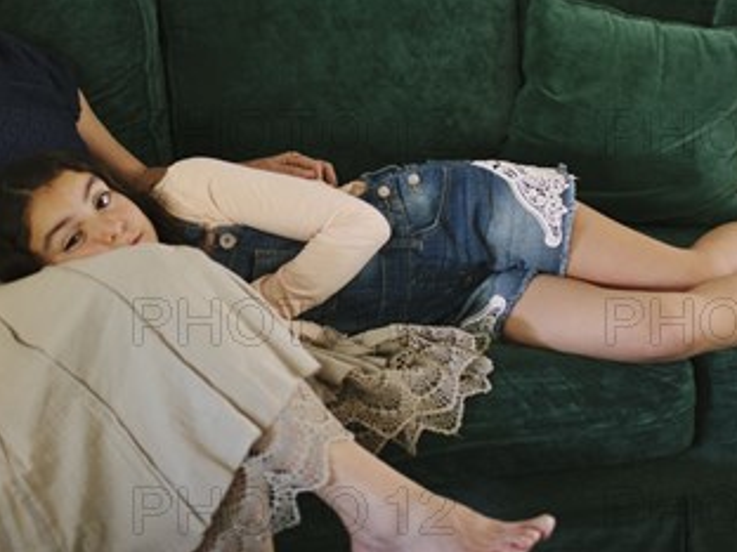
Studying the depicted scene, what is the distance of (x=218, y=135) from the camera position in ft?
7.69

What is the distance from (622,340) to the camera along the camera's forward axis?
1.93m

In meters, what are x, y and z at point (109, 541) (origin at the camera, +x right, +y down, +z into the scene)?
(-0.29, 0.30, 1.58)

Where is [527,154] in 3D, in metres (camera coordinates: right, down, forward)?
(0.27, -0.21, 2.40)

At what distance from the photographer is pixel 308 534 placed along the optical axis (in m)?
1.79

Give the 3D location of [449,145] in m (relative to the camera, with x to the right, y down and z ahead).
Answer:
(0.14, -0.23, 2.43)

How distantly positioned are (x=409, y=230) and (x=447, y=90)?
47cm

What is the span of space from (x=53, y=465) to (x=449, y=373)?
1.72 ft

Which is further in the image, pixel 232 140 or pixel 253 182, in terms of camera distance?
pixel 232 140

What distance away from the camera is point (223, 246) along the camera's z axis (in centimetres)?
194

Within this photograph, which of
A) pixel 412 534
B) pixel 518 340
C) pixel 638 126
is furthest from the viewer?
pixel 638 126

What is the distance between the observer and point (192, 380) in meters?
1.61

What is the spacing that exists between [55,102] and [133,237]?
40 centimetres

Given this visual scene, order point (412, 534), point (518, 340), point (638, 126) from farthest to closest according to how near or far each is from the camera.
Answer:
point (638, 126)
point (518, 340)
point (412, 534)

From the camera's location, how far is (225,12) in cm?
234

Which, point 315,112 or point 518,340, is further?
point 315,112

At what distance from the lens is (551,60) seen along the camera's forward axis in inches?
94.2

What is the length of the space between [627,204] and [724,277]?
0.30 m

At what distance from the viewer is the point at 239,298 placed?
1.68m

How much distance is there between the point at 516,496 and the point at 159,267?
59 centimetres

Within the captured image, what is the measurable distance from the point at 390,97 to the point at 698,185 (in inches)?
21.1

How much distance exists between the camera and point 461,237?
204 centimetres

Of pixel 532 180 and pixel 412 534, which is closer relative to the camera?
pixel 412 534
